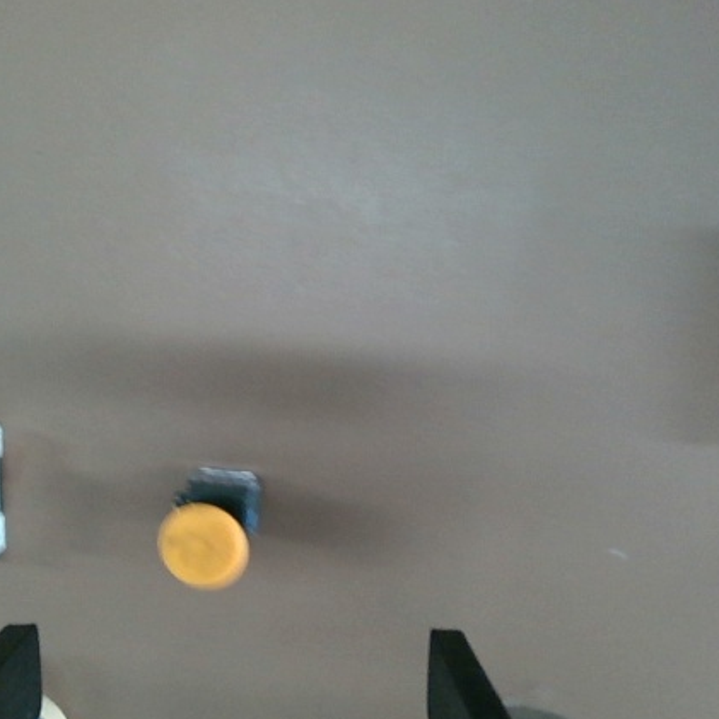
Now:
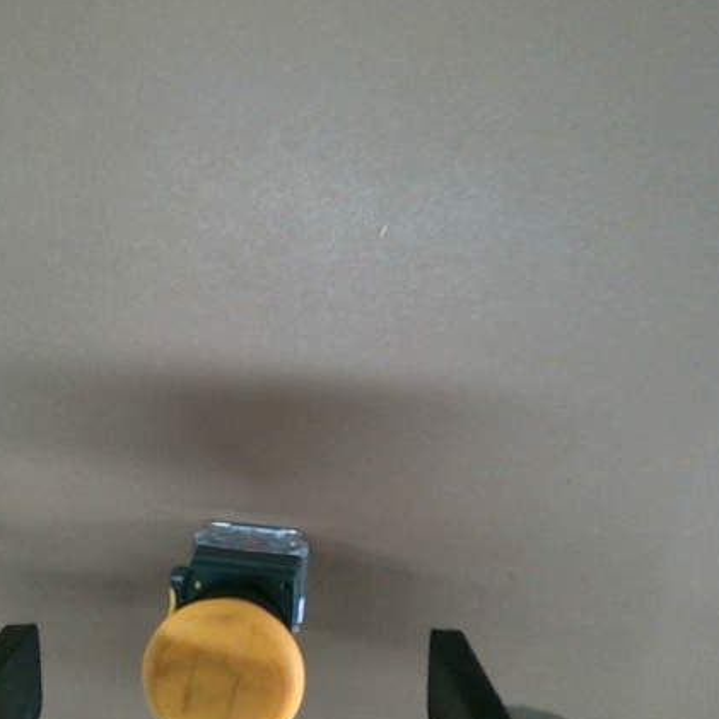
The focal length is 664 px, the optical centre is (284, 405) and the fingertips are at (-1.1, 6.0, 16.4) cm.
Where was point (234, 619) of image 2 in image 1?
[206, 514]
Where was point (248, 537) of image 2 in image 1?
[221, 475]
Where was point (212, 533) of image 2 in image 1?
[199, 473]
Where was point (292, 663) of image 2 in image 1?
[240, 538]
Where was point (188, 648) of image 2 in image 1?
[181, 528]
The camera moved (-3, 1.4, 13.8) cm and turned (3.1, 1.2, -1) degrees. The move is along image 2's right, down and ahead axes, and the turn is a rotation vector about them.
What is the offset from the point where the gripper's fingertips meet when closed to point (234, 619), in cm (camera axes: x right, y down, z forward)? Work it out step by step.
In image 1: (206, 514)
Lens distortion: small
With the camera's turn undone = (206, 514) rotated by (-3.1, -1.2, 1) degrees = (189, 550)
Parallax in y = 550 - 619 = -69 px
Pixels from centre = 550 - 405 = 145 px
Depth = (focal length · move down - pixels from centre · move ahead) / parallax = (664 · 1.4 - 145 · 13.8) / (-69) = (929.6 - 2001) / (-69) = -1071.4 / (-69) = 15.5 cm
Right of the camera = (x - centre x) · depth / focal length = (234 - 284) · 15.5 / 664 = -1.2 cm
Down from the camera = (y - centre y) · depth / focal length = (619 - 405) · 15.5 / 664 = 5.0 cm
Offset = (right, down, depth) - fingertips = (-1.2, 5.0, 15.5) - (-1.1, 6.0, 16.4) = (-0.1, -1.0, -0.9) cm
Between the fingers? maybe
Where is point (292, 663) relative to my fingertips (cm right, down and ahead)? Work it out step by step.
In image 1: (240, 538)
Lens distortion: small
With the camera's turn undone = (240, 538) rotated by (-3.1, -1.2, 1) degrees = (223, 575)
Parallax in y = 575 - 663 = -88 px
Pixels from centre = 575 - 405 = 170 px
Depth = (focal length · move down - pixels from centre · move ahead) / parallax = (664 · 1.4 - 170 · 13.8) / (-88) = (929.6 - 2346) / (-88) = -1416.4 / (-88) = 16.1 cm
Right of the camera = (x - centre x) · depth / focal length = (292 - 284) · 16.1 / 664 = 0.2 cm
Down from the camera = (y - centre y) · depth / focal length = (663 - 405) · 16.1 / 664 = 6.3 cm
Offset = (right, down, depth) - fingertips = (0.2, 6.3, 16.1) - (-1.1, 6.0, 16.4) = (1.3, 0.3, -0.3) cm
Between the fingers? yes
